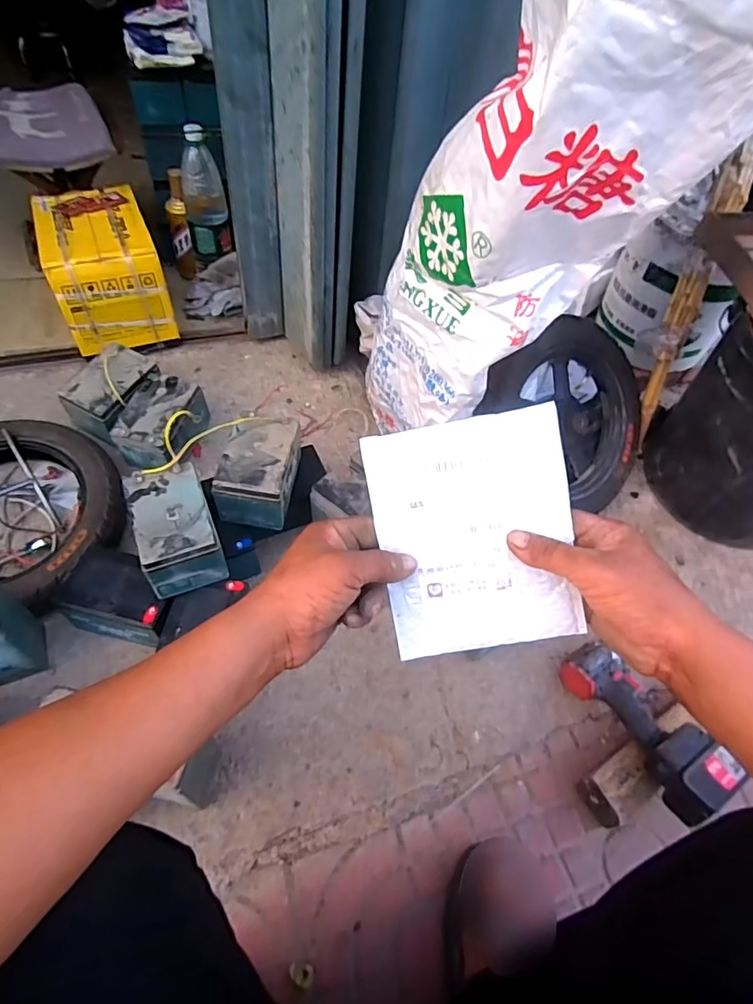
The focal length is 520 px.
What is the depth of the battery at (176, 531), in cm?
73.3
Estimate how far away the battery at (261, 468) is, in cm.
80.9
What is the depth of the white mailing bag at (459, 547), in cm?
40.7
